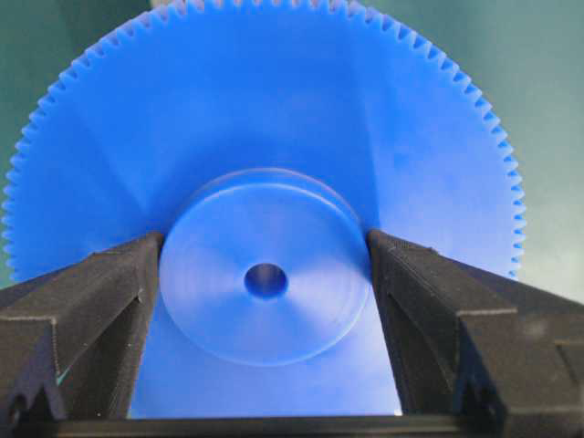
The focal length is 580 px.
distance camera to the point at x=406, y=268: 0.124 m
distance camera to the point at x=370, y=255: 0.158 m
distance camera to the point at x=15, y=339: 0.093 m
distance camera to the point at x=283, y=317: 0.162 m
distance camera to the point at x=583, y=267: 0.282 m
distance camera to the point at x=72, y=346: 0.106 m
